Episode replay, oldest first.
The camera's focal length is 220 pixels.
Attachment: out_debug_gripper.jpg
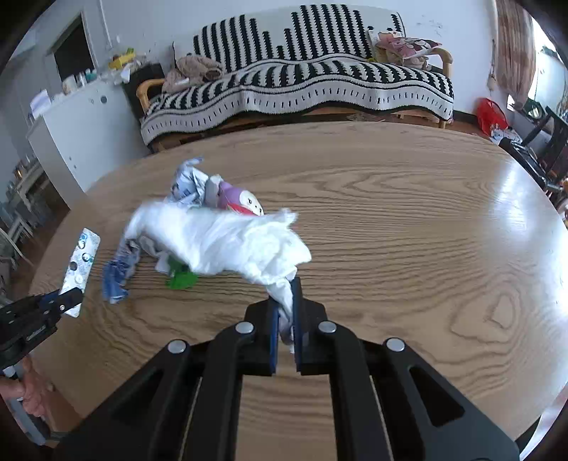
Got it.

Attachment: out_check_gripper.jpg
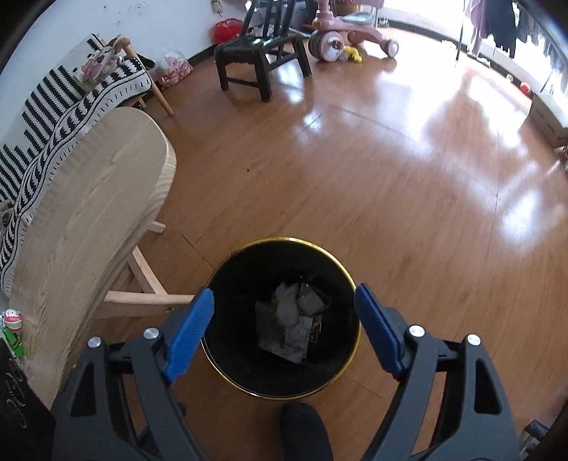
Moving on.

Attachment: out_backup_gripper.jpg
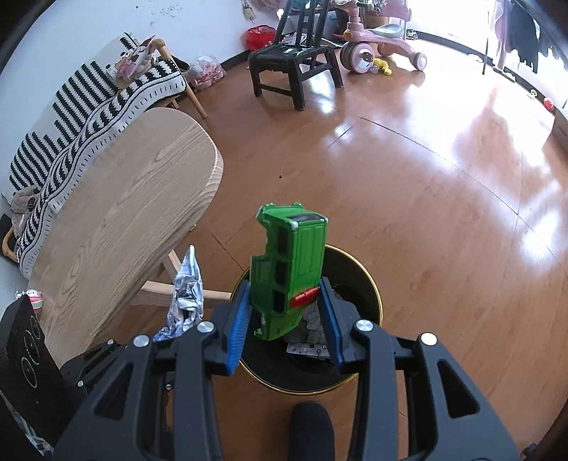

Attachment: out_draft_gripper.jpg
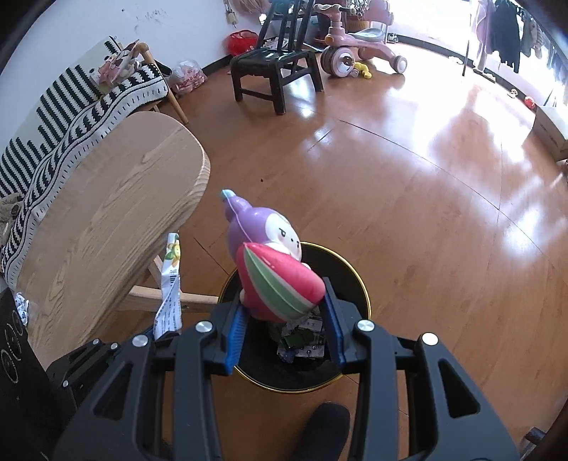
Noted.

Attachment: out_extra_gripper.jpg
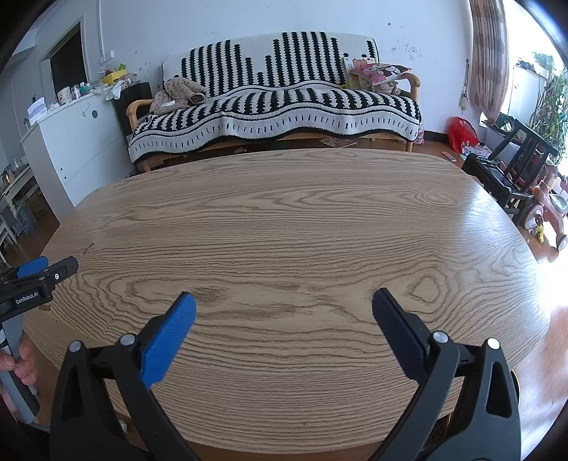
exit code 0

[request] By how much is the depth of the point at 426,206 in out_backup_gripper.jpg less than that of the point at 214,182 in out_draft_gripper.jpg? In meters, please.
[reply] 0.24 meters.
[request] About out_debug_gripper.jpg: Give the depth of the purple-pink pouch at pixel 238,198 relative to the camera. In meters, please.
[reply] Roughly 0.19 meters.
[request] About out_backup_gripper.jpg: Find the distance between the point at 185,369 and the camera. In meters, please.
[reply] Roughly 0.05 meters.
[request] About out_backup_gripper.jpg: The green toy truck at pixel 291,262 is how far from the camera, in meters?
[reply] Roughly 0.10 meters.
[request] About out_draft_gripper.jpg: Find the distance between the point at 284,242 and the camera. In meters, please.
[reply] Roughly 0.12 meters.
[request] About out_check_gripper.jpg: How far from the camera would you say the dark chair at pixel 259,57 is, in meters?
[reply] Roughly 0.74 meters.
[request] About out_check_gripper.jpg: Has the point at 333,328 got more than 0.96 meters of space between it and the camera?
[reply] No.
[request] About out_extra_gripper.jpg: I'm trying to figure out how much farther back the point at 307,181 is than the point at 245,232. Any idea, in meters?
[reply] Roughly 0.08 meters.
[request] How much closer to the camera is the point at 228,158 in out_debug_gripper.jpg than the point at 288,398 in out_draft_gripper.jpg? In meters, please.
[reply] 0.11 meters.
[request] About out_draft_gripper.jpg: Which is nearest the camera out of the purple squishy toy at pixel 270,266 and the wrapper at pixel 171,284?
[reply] The purple squishy toy.
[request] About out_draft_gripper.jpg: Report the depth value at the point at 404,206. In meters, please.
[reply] Roughly 0.65 meters.
